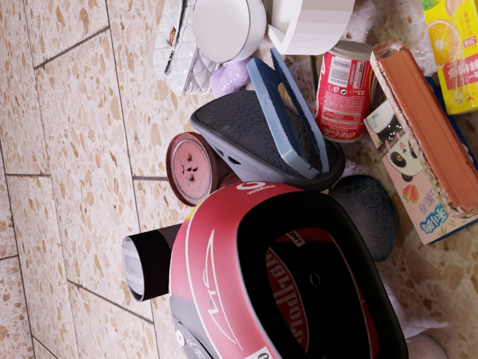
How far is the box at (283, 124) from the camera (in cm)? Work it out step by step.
Edge pixels: (255, 57), (315, 177)
Real size across the line of sight ~ 16.4 cm
Apparent size = sqrt((315 - 255)**2 + (177 - 57)**2) = 134 px
Focal length ~ 600 px
Depth = focal length * real size / apparent size = 600 * 16.4 / 134 = 73.4 cm
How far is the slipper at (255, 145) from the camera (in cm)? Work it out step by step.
Edge pixels: (201, 106), (330, 188)
Real size across the line of sight ~ 20.5 cm
Apparent size = sqrt((330 - 201)**2 + (188 - 106)**2) = 153 px
Depth = focal length * real size / apparent size = 600 * 20.5 / 153 = 80.4 cm
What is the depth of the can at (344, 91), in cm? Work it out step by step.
Edge pixels: (352, 40), (337, 142)
Real size across the line of sight ~ 11.6 cm
Apparent size = sqrt((352 - 337)**2 + (142 - 40)**2) = 103 px
Depth = focal length * real size / apparent size = 600 * 11.6 / 103 = 67.6 cm
